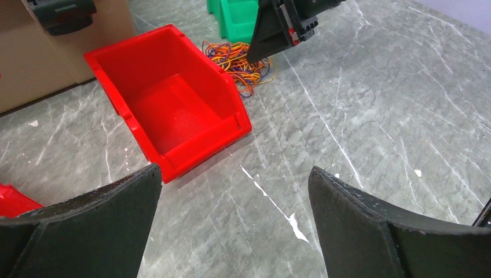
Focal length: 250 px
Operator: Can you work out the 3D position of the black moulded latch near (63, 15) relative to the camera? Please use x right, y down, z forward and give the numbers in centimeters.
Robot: [-17.0, -11.7, 23.3]
